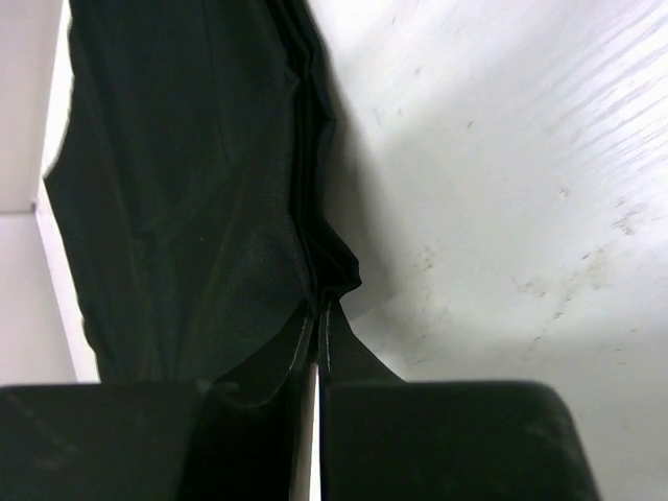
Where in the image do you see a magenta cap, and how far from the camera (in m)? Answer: This photo doesn't show any magenta cap.
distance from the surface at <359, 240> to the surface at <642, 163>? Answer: Approximately 0.100 m.
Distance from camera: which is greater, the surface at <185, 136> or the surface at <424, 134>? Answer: The surface at <185, 136>.
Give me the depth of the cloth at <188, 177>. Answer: Approximately 0.270 m.
